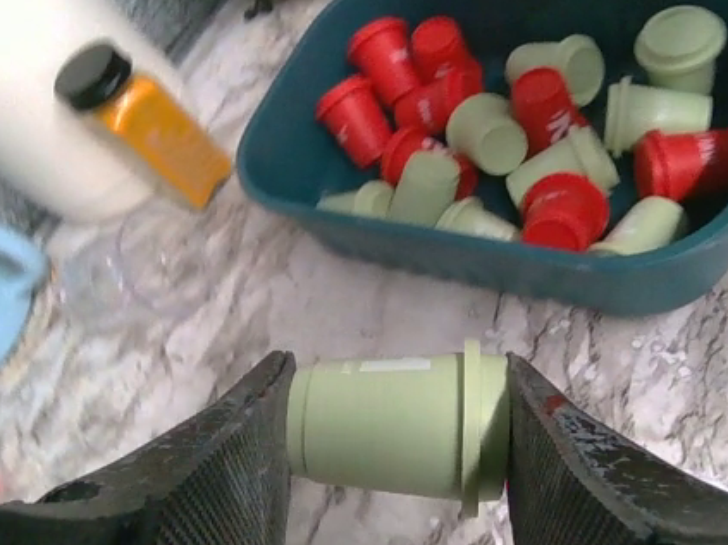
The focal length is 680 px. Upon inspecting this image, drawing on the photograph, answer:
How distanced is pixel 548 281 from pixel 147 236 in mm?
290

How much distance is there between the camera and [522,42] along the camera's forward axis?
36.7cm

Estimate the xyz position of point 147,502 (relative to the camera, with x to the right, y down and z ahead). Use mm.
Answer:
(-23, 24, 72)

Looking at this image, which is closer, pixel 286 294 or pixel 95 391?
pixel 286 294

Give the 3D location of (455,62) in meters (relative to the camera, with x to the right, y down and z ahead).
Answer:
(0.050, -0.113, 0.363)

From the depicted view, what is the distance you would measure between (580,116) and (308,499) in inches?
8.76

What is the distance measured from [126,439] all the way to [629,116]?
0.30 meters

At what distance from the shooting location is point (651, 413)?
25.6 cm

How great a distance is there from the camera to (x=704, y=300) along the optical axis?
269 mm

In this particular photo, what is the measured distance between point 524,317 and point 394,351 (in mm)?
64

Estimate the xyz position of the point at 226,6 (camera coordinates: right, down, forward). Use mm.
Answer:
(-113, -221, 569)

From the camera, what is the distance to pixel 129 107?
384 mm

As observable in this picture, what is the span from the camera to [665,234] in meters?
0.26

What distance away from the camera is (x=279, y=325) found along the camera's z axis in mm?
365

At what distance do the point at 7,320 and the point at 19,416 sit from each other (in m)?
0.06

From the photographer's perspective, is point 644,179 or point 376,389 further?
point 644,179

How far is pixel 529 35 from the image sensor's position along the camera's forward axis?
36.2 cm

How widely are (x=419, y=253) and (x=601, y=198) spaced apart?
0.269 feet

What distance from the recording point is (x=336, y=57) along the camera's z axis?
387mm

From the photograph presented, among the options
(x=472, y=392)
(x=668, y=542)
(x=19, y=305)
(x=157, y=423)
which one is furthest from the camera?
(x=19, y=305)

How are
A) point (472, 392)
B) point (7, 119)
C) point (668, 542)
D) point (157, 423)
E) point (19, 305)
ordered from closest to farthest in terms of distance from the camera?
point (668, 542), point (472, 392), point (157, 423), point (7, 119), point (19, 305)

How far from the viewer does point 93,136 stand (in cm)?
42.3

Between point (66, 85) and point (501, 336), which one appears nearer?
point (501, 336)
